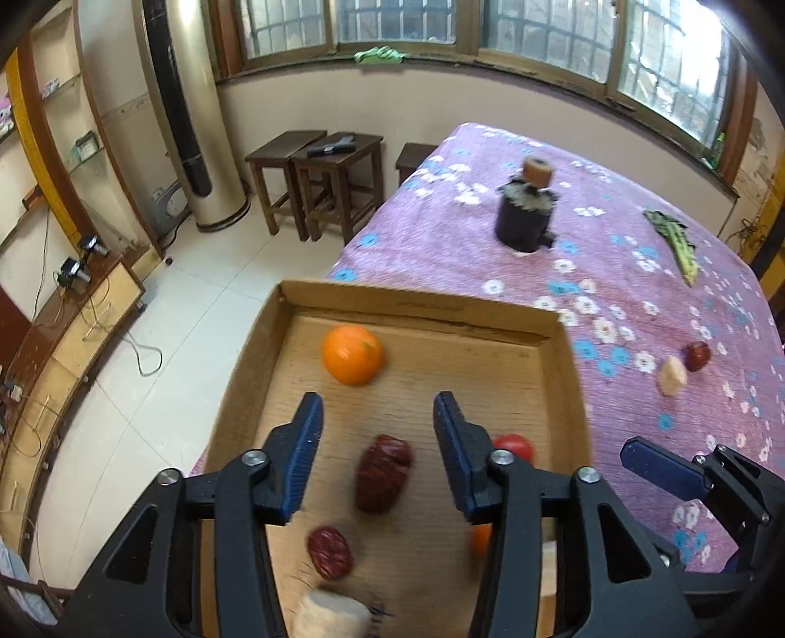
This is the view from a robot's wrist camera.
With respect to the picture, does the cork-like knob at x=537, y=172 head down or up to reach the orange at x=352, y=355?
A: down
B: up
A
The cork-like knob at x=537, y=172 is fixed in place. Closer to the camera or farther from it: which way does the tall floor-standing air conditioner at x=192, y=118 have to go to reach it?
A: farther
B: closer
B
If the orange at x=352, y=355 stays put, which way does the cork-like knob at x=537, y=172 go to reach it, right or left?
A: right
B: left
B
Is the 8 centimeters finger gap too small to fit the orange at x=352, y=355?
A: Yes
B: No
B
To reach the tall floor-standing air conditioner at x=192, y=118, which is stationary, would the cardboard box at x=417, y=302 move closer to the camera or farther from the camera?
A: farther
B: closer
A
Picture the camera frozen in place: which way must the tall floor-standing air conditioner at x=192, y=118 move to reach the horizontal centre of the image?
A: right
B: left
A
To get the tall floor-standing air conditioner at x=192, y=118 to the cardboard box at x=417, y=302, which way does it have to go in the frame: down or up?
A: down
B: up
A
